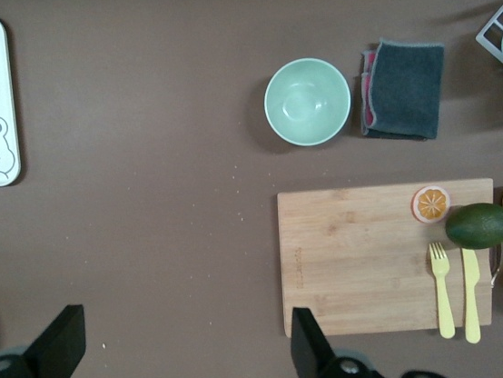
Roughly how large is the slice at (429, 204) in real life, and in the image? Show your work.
Real size ≈ 5.8 cm
Endpoints: (411, 204), (449, 204)
Size in the image = 449 - 411 = 38 px
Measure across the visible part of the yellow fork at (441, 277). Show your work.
Real size ≈ 15.7 cm
Endpoints: (437, 243), (449, 338)
Size in the image = √((449 - 437)² + (338 - 243)²) = 96 px
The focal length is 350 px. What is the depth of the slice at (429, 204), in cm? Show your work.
Depth = focal length × real size / size in the image = 350 × 5.8 / 38 = 53.4 cm
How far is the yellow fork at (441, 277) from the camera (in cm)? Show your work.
Depth = focal length × real size / size in the image = 350 × 15.7 / 96 = 57.2 cm
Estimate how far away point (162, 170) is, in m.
0.56
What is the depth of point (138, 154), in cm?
56.0
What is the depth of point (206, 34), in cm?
53.6
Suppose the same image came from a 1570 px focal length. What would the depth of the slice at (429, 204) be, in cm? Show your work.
Depth = focal length × real size / size in the image = 1570 × 5.8 / 38 = 239.6 cm
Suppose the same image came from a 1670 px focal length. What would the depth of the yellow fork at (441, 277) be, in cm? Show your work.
Depth = focal length × real size / size in the image = 1670 × 15.7 / 96 = 273.1 cm
